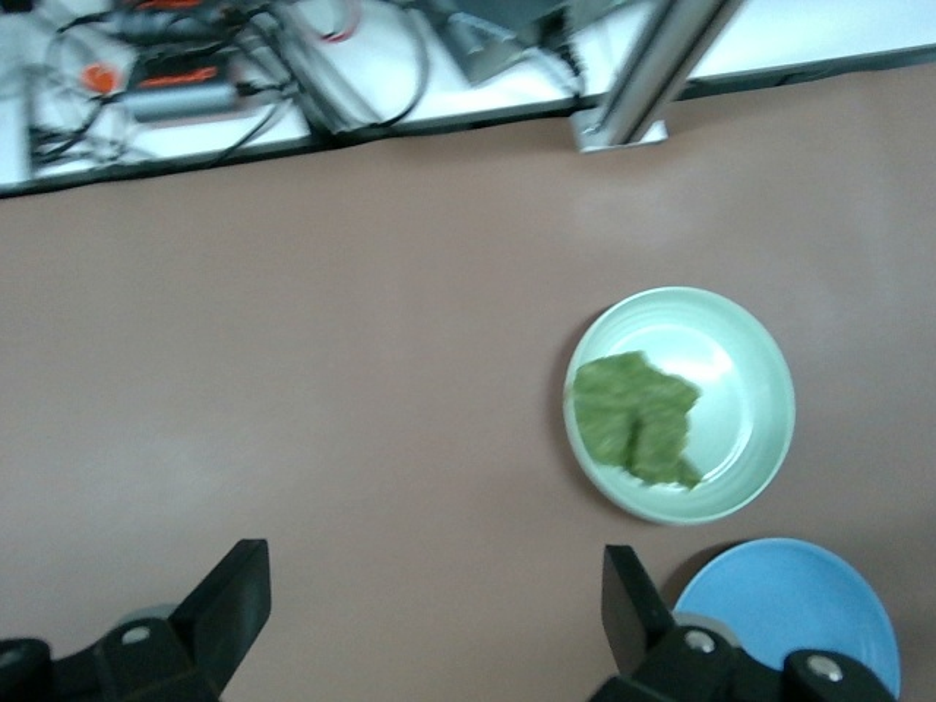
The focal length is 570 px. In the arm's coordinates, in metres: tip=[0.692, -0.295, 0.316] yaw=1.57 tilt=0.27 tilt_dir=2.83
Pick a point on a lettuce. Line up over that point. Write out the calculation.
Lettuce: pixel (636, 420)
Going straight down, the gripper lands at: (431, 494)
Error right in the picture ≈ 0.172 m
Error up in the picture ≈ 0.058 m
Picture right, in the arm's axes = (cos(yaw), sin(yaw)) = (cos(1.57), sin(1.57)) = (0.001, 1.000)
Picture up, in the arm's axes = (-sin(yaw), cos(yaw)) = (-1.000, 0.001)
Move = error right · picture right + error up · picture up = 0.172 · (0.001, 1.000) + 0.058 · (-1.000, 0.001) = (-0.058, 0.172) m
Goal = tip + move = (0.692, -0.295) + (-0.058, 0.172) = (0.634, -0.123) m
Distance to move = √((-0.058)² + 0.172²) = 0.182 m
Lined up before the move (within 0.02 m)? 0.182 ≥ 0.02, so no
